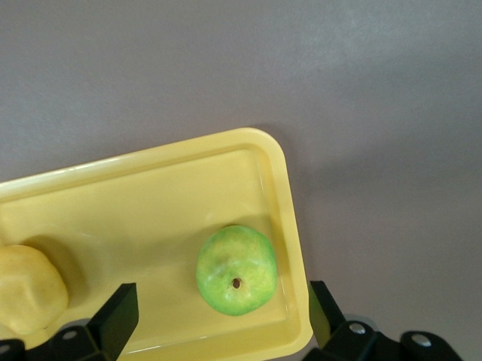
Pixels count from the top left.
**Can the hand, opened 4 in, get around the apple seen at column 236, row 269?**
yep

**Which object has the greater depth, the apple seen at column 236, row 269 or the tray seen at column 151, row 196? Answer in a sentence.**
From the camera's viewpoint, the farther of the apple seen at column 236, row 269 and the tray seen at column 151, row 196 is the tray.

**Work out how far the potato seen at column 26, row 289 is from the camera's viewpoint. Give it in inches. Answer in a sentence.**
Measured from the camera, the potato seen at column 26, row 289 is 10.6 in away.

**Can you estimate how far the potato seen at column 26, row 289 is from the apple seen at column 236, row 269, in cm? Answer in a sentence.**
The straight-line distance between the apple seen at column 236, row 269 and the potato seen at column 26, row 289 is 19.9 cm.

